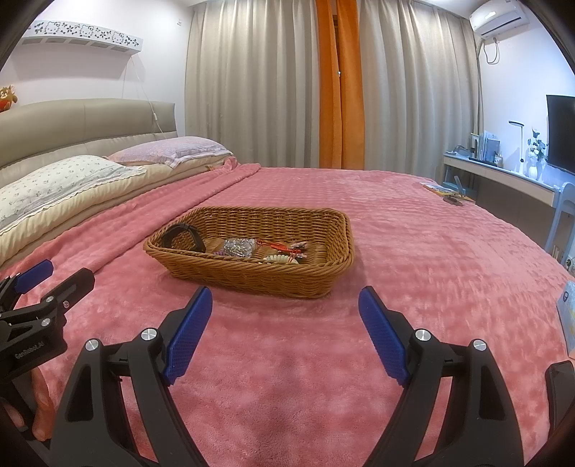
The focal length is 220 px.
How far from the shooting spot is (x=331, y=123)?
1.781m

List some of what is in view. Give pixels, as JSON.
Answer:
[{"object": "black band", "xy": [182, 235]}]

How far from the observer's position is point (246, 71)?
1659 mm

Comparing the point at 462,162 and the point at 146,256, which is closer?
the point at 146,256

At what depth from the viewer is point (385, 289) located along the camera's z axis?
264 mm

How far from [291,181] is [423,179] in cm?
85.3

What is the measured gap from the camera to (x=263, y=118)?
72.15 inches

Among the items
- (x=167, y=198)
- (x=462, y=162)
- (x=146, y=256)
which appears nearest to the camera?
(x=146, y=256)

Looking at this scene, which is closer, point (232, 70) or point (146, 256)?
point (146, 256)

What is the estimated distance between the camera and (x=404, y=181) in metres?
1.025

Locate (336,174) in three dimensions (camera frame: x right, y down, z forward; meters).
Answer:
(0.279, -0.336, 1.198)

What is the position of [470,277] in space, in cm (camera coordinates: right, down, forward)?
(29.6, 7.1, 26.0)

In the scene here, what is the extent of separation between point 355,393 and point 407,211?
21.34 inches

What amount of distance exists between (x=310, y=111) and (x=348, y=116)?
34.0 cm

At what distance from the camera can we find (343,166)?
6.279ft

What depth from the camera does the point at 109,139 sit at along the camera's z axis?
0.904 metres

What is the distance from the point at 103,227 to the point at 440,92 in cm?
258.8

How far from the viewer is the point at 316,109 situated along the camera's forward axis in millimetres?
1733
